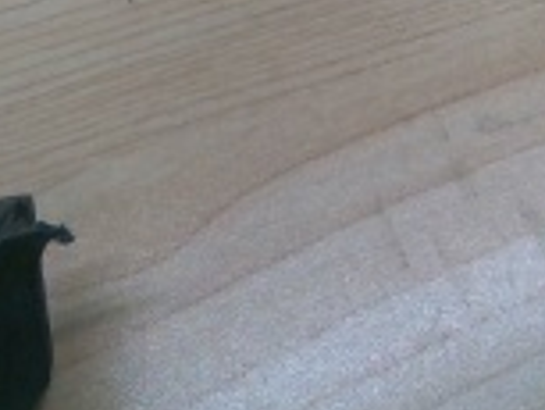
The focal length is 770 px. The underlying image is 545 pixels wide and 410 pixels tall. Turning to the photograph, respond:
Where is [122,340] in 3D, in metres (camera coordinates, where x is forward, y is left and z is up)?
(0.101, 0.019, -0.017)

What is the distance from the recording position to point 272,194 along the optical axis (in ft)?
0.353

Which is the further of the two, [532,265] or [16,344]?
[532,265]

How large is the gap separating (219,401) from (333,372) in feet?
0.048

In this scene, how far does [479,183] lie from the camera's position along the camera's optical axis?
106 mm

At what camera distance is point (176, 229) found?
0.350 feet

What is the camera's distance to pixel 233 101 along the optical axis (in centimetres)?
11.4

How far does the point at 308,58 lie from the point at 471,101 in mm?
25

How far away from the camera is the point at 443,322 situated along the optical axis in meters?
0.098

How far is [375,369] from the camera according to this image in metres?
0.097

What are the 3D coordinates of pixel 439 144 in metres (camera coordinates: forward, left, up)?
(0.109, -0.024, 0.009)

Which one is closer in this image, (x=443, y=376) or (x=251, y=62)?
(x=443, y=376)

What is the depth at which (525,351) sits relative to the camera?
0.316 ft

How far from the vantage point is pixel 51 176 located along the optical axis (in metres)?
0.111

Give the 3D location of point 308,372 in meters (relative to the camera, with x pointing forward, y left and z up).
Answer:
(0.097, -0.005, -0.021)

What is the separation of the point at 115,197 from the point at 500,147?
5.5cm

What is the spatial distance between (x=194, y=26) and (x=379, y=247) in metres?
0.046

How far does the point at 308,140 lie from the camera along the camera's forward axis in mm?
111

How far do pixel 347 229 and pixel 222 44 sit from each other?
0.036 meters
